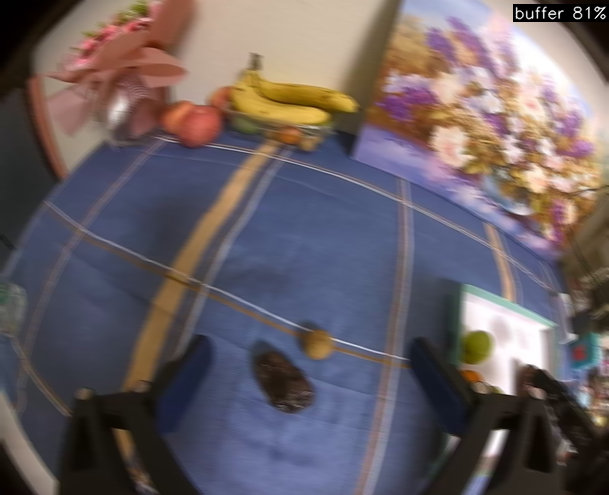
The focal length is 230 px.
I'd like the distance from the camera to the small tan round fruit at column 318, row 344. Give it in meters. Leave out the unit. 0.185
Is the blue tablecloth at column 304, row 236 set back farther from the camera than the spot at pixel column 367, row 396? Yes
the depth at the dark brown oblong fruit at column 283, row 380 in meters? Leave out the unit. 0.162
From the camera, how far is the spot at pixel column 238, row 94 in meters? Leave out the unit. 0.290
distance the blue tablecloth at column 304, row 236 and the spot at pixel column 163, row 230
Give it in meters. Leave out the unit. 0.167
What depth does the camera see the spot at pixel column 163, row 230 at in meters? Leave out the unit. 0.233
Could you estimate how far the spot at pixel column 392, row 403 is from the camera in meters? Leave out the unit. 0.185
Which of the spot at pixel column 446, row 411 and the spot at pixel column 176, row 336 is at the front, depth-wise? spot at pixel column 446, row 411
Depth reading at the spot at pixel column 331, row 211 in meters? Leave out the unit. 0.285
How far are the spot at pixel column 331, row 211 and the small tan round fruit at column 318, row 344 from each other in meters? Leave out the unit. 0.167
